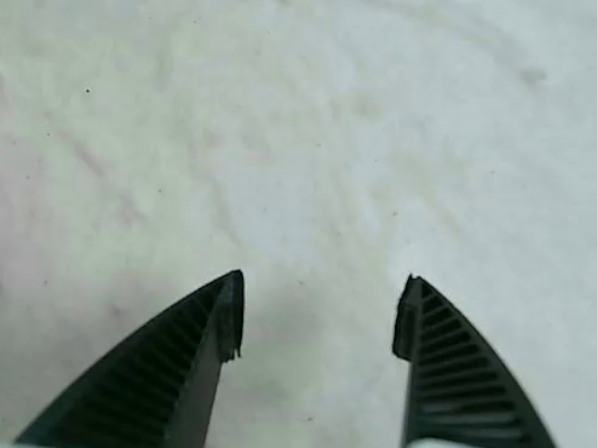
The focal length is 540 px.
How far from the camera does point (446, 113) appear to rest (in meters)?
0.230

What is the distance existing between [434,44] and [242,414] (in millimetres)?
173

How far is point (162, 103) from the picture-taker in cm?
21.4

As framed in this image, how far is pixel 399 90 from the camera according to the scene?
23.2 cm

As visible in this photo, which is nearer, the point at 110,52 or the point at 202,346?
the point at 202,346

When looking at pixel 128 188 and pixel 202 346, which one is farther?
pixel 128 188

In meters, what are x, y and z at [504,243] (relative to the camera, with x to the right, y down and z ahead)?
(0.079, 0.008, 0.212)

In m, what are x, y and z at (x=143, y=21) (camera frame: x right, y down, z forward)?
(-0.065, -0.085, 0.227)

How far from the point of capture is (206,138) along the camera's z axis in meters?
0.211

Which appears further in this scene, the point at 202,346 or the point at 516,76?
the point at 516,76

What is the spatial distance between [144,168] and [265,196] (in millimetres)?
47

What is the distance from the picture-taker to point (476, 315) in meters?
0.197

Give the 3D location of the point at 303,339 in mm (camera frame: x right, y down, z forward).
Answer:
(2, 41, 192)

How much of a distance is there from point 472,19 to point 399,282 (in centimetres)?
12.9

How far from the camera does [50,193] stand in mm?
197

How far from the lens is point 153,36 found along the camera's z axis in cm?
22.5

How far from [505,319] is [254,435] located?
0.099 m

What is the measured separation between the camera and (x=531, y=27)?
24.9 centimetres

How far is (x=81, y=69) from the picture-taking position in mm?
217

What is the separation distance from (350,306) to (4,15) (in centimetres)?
18.5
